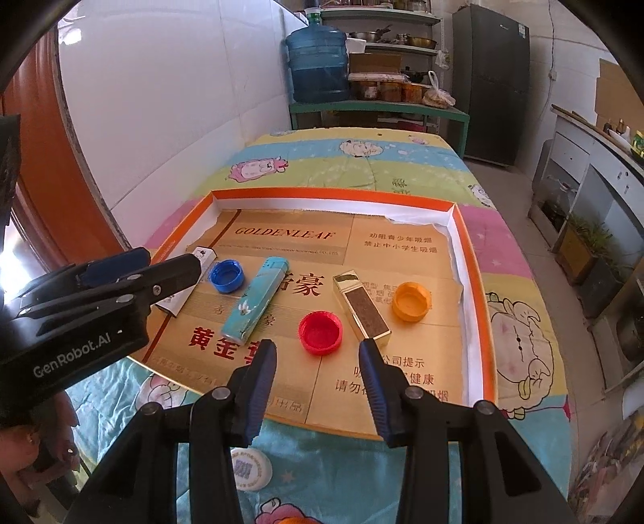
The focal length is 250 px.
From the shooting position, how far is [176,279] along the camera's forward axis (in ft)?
0.385

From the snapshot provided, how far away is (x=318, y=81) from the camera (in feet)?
2.708

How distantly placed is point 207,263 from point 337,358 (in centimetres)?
15.7

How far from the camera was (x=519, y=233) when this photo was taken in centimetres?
102.0

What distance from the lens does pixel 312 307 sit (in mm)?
194

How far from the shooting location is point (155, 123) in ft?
0.860

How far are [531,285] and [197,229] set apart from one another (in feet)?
1.270

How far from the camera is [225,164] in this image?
1.503 ft

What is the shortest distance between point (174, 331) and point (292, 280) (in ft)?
0.382

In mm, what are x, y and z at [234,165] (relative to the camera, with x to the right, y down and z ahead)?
(-171, -234, 437)

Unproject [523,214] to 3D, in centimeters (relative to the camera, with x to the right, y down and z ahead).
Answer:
(130.2, -42.7, 113.2)

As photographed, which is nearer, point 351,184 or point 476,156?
point 351,184

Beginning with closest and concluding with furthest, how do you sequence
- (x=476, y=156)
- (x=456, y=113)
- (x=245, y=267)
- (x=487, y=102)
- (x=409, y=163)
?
(x=245, y=267), (x=409, y=163), (x=456, y=113), (x=487, y=102), (x=476, y=156)

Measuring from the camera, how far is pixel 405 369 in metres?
0.155

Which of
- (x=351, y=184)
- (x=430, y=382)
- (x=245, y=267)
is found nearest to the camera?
(x=430, y=382)

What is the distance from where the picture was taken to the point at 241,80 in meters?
0.475

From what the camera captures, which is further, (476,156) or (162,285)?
(476,156)

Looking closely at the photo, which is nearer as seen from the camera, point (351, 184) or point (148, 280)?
point (148, 280)

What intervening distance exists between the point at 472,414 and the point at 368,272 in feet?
0.520

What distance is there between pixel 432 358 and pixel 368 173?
0.294 meters

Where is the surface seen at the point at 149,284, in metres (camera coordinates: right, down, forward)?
(-0.081, 0.001, 0.097)

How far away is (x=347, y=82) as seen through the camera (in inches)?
33.06

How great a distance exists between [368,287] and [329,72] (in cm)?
109.1
